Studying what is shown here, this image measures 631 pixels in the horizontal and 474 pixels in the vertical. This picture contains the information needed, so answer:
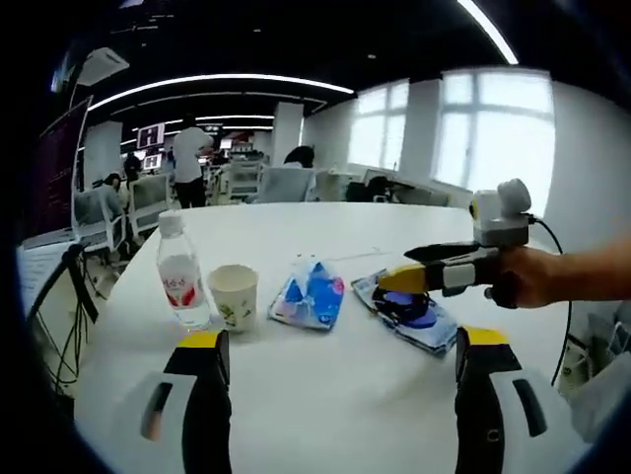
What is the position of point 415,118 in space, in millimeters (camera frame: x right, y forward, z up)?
(1244, 2707, 1980)

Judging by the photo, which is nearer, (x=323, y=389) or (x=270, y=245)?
(x=323, y=389)

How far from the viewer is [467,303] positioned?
37.8 cm

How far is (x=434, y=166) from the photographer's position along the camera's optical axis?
260.6 centimetres

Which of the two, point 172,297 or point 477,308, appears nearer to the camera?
point 172,297

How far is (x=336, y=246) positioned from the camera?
582mm

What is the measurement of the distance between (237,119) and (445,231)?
614.5 centimetres

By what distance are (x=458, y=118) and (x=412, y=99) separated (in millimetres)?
971

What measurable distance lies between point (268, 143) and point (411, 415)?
6.535 metres

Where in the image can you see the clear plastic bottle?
(180, 270)

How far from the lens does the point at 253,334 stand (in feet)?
0.865

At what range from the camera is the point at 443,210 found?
138.2 centimetres

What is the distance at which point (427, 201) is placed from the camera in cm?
242.2

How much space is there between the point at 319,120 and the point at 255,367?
6.549 metres

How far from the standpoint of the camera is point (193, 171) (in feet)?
6.623

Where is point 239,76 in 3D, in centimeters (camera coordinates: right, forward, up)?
(-182.0, 263.4, 310.5)

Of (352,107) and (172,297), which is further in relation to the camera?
(352,107)

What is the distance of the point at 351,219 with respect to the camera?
2.763 feet
